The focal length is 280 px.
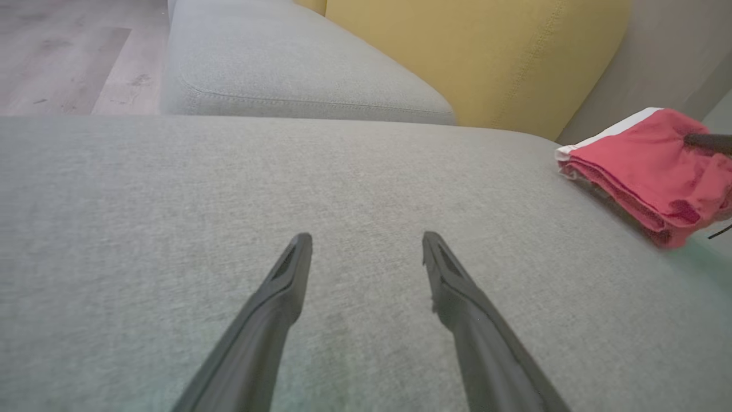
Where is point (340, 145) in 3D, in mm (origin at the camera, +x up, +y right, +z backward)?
(64, -23, -243)

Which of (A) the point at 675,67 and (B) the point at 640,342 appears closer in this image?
(B) the point at 640,342

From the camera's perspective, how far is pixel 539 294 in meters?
0.159

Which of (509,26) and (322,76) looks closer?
(322,76)

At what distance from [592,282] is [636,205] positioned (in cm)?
15.6

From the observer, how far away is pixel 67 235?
4.53 inches

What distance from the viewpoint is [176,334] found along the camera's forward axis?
0.321 ft

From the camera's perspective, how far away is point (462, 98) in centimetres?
66.6

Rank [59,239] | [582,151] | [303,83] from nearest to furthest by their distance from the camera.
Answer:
[59,239] → [582,151] → [303,83]

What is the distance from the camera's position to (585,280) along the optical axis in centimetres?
18.2

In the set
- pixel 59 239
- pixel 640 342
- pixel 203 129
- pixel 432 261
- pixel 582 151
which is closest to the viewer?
pixel 432 261

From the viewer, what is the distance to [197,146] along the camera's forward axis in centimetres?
19.3

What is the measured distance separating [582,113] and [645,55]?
162 mm

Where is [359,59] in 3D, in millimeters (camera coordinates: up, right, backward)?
(342, -14, -595)

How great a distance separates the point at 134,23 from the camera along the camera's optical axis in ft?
5.359

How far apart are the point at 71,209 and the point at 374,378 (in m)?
0.158

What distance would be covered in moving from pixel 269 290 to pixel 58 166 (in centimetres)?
16.8

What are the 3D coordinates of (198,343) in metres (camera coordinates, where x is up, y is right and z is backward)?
(-0.044, -0.060, -0.097)

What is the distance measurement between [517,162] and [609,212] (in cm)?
10.5

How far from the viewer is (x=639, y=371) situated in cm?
14.1

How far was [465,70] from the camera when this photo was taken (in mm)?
651

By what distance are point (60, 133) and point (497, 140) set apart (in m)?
0.443

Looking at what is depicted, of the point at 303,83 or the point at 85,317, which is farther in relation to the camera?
the point at 303,83
